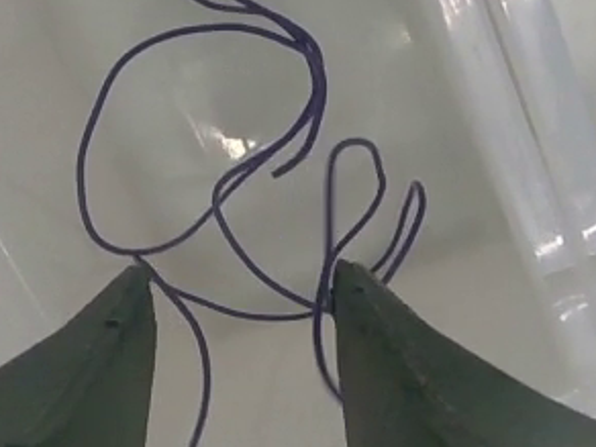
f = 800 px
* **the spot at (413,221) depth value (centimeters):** 24.4
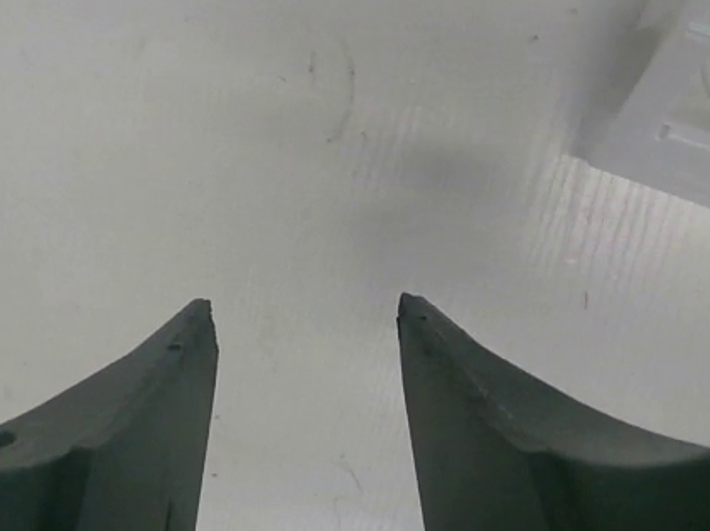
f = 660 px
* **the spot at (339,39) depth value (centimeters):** 25.6
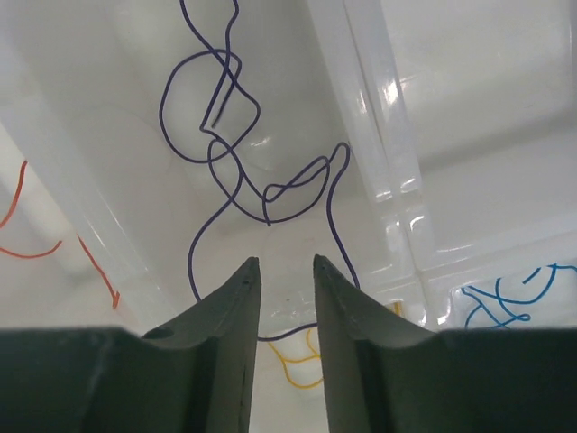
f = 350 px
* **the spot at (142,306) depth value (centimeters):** 16.4
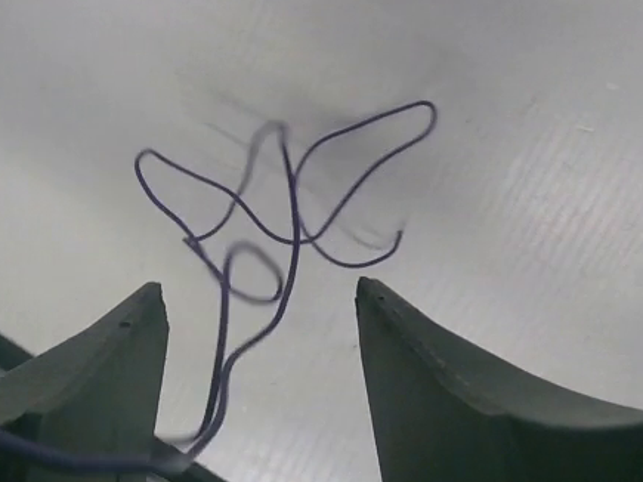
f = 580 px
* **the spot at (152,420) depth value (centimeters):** 12.6
